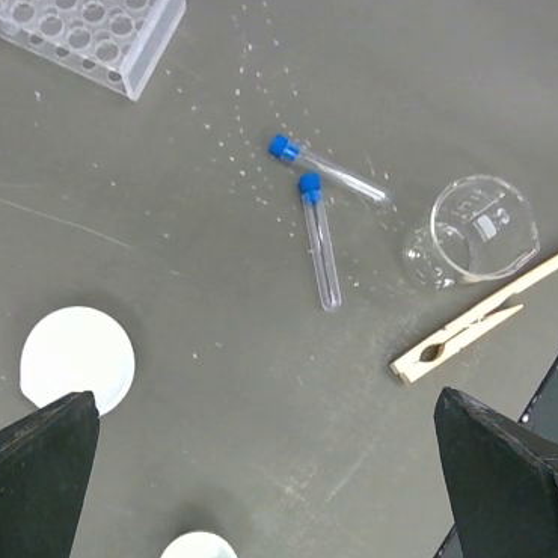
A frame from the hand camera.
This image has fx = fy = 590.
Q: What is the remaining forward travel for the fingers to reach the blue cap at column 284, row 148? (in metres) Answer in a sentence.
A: Projected onto the approach axis, the distance from the fingertips to the blue cap at column 284, row 148 comes to 0.250 metres.
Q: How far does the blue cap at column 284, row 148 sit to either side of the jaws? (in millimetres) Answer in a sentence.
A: The left-right offset of the blue cap at column 284, row 148 with respect to the end effector is 12 millimetres right.
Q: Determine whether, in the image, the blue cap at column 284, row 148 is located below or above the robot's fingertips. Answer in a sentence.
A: The blue cap at column 284, row 148 appears above the robot's fingertips in the image.
